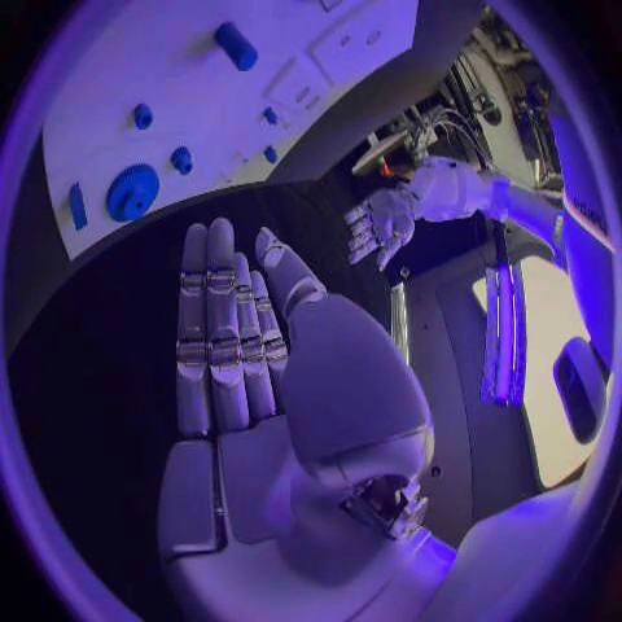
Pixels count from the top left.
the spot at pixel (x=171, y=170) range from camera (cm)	14
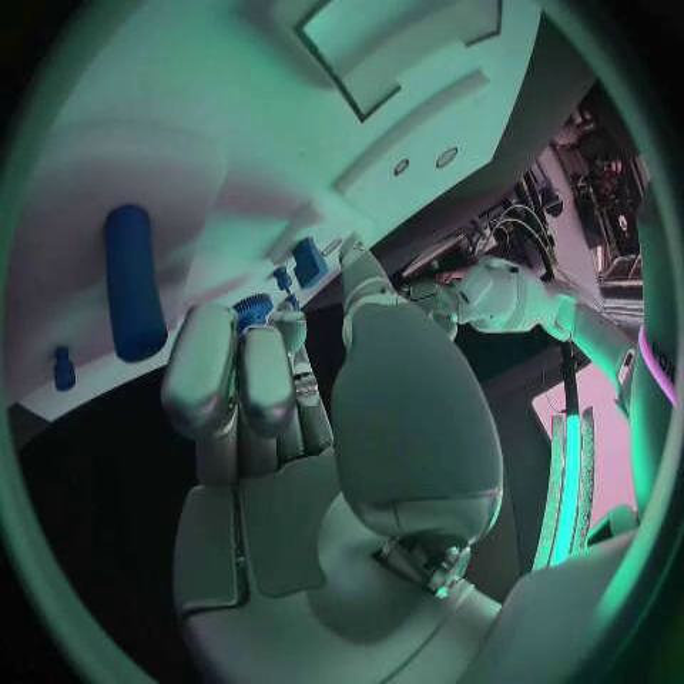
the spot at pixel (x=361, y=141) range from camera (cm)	8
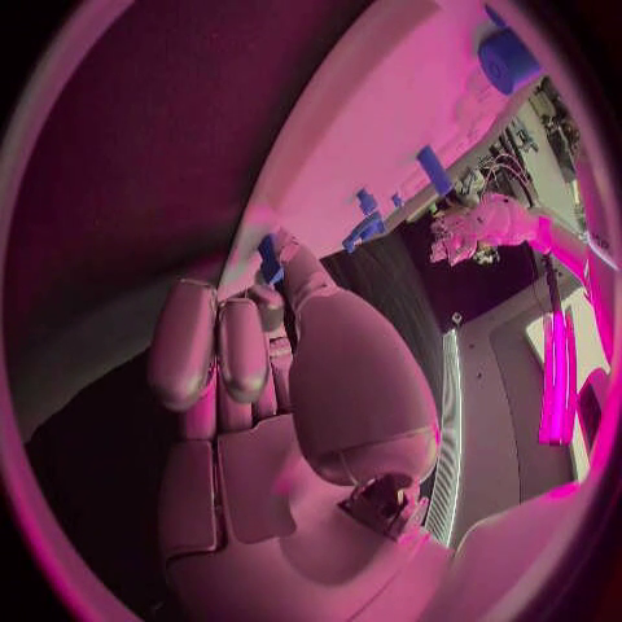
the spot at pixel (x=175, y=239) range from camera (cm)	7
